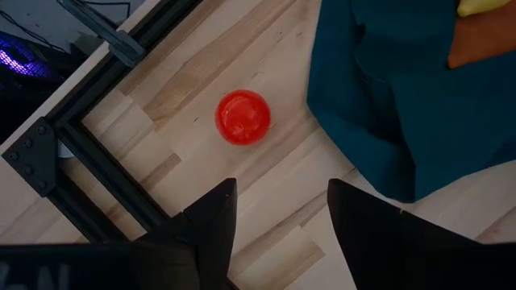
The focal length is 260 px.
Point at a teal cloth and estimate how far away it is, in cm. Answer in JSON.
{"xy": [387, 89], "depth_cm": 25.1}
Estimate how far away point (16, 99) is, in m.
0.522
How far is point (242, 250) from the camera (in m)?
0.297
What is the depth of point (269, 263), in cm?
29.6
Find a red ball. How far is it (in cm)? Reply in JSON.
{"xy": [243, 118], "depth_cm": 24.5}
